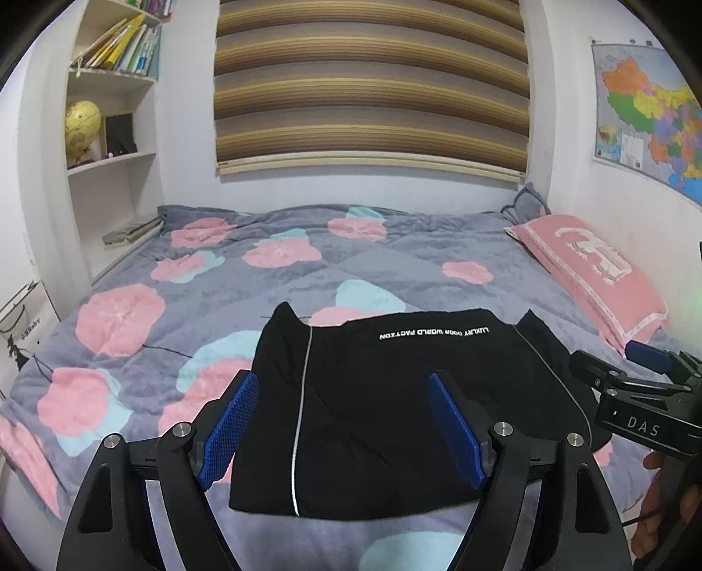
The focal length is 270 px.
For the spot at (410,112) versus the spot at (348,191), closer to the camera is the spot at (410,112).
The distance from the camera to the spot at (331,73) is 75.4 centimeters.
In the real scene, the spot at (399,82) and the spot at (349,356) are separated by 101.5 centimeters, point to point.
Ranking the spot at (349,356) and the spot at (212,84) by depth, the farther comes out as the spot at (212,84).
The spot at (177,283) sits 66.1 centimeters from the camera.
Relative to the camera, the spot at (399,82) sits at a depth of 77.4 centimeters.
